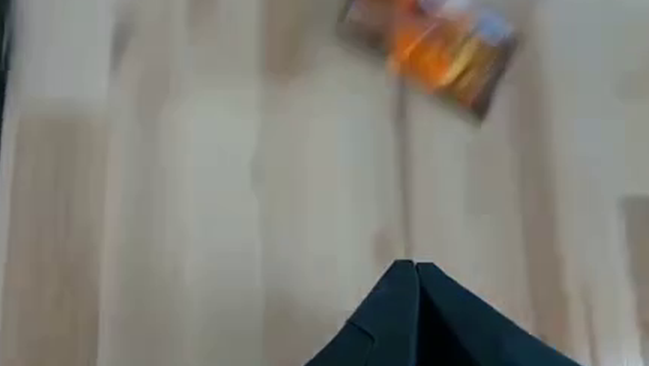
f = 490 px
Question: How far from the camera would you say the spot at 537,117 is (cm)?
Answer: 35.1 cm

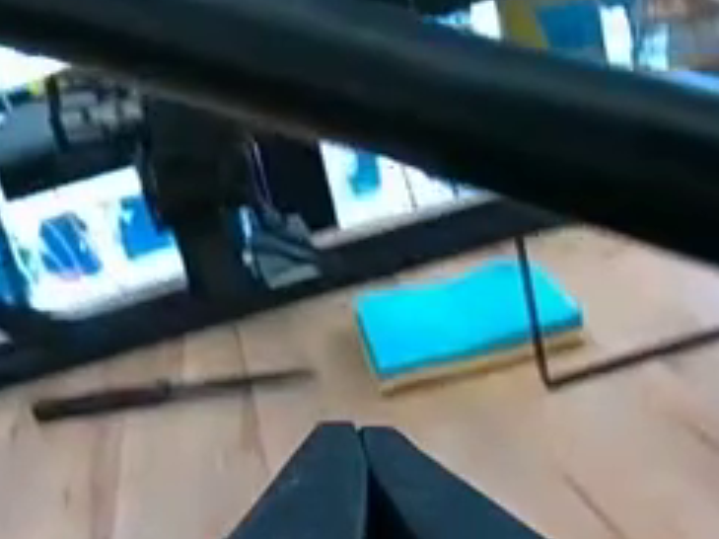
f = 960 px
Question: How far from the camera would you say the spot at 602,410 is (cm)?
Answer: 50.3 cm

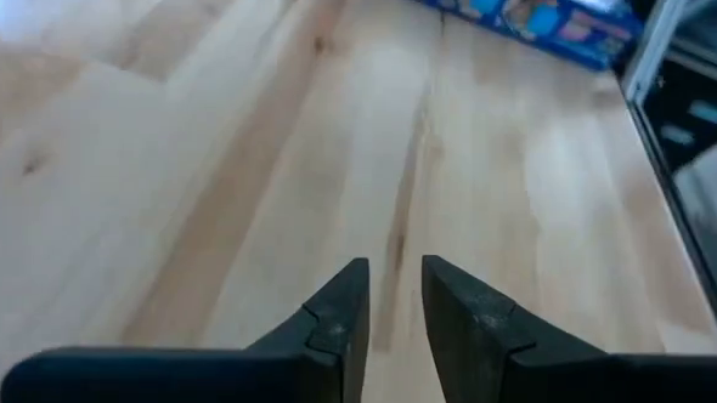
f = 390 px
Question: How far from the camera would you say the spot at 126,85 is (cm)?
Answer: 24.3 cm

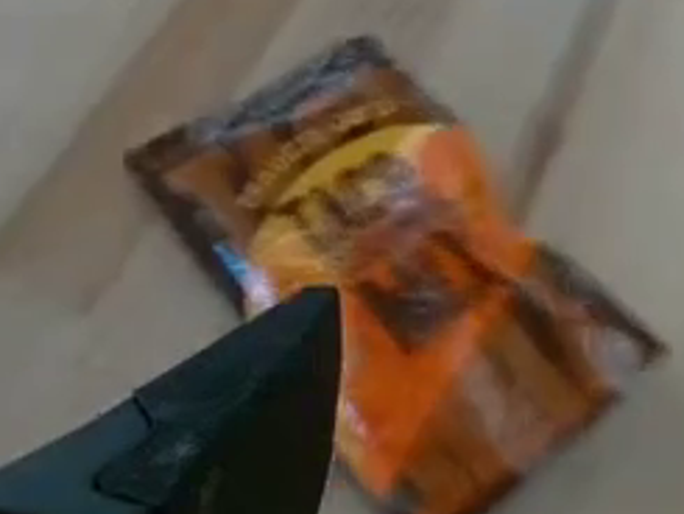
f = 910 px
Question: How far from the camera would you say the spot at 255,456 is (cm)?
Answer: 7.8 cm

